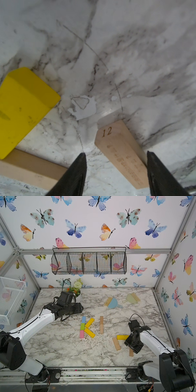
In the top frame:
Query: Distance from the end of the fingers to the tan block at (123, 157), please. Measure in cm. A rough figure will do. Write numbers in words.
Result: one centimetre
